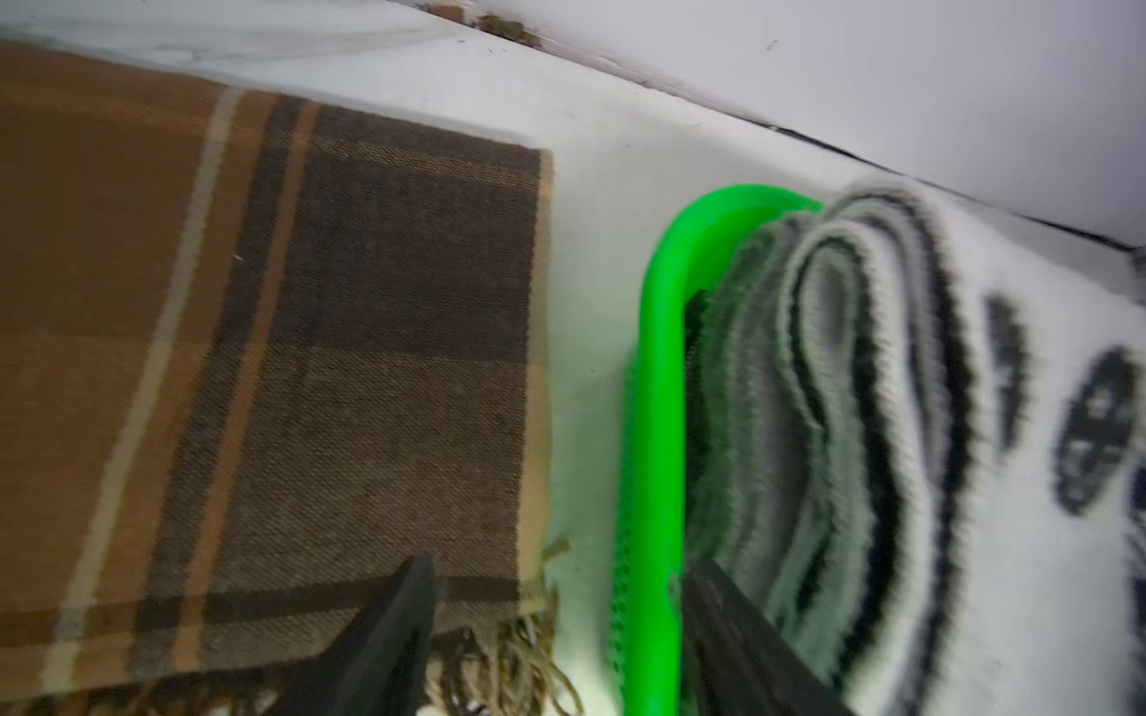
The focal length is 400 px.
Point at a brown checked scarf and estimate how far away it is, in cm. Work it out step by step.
Position in the image: (276, 411)
Edge pixels: (274, 94), (274, 662)
Apparent size = 662 - 94 = 568 px
True size ≈ 21.3 cm
Depth = focal length × true size / apparent size = 400 × 21.3 / 568 = 15.0 cm
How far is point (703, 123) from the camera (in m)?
0.305
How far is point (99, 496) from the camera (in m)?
0.132
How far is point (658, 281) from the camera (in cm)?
14.6
